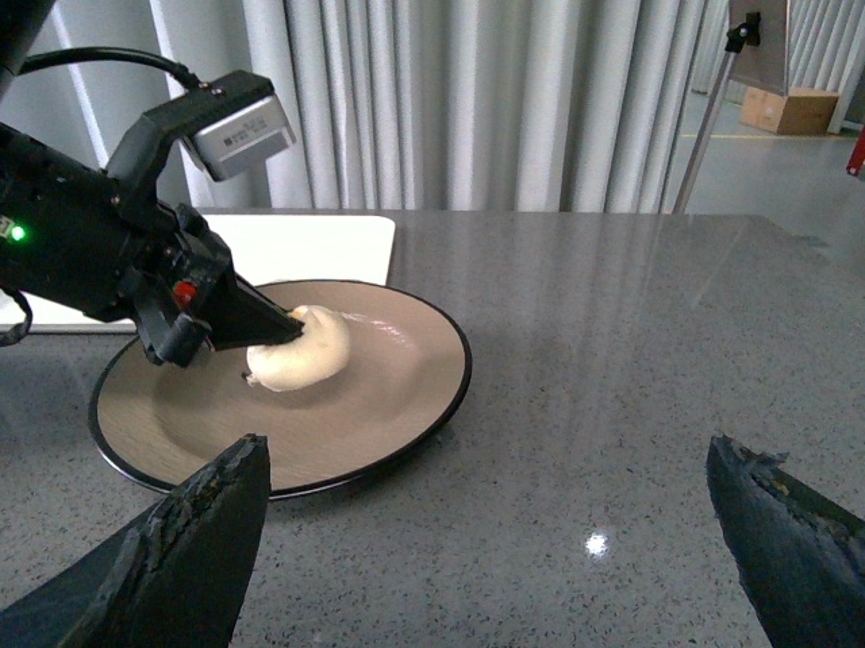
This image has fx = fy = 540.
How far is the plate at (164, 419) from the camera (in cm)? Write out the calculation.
Physical span ~ 21.4 cm
Edges: (113, 465), (453, 322)
Span in the image = sqrt((453 - 113)**2 + (465 - 322)**2) = 369 px
Distance from the camera = focal length * physical span / span in the image = 540 * 21.4 / 369 = 31.3 cm
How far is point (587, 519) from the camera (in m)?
0.286
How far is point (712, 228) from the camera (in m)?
0.673
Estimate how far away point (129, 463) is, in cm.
24.9
